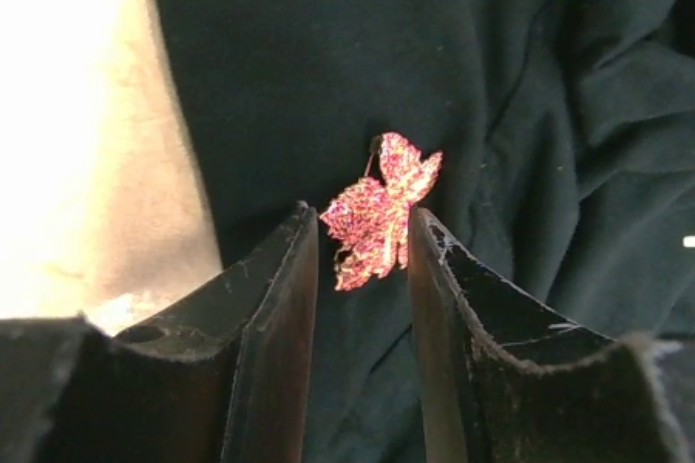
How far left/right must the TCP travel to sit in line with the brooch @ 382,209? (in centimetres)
0.5 right
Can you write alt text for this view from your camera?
A shiny pinkish ornament sits between two dark gripper fingers above dark cloth, with a brightly lit pale surface at the left.
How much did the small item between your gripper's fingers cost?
The photo can't tell me that.
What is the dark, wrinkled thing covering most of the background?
It is a piece of dark fabric with soft folds.
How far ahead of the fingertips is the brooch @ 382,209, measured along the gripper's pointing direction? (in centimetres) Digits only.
0.7
